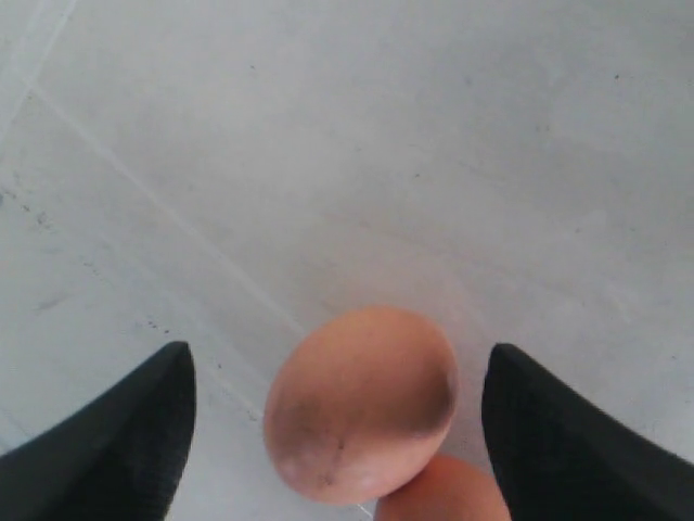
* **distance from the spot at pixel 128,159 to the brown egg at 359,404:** 11.0 cm.
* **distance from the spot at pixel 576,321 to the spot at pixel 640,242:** 2.6 cm.
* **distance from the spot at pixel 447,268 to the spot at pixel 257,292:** 6.1 cm.
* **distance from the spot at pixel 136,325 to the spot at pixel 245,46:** 10.4 cm.
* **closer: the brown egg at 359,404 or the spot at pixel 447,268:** The brown egg at 359,404.
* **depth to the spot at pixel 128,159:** 17.3 cm.
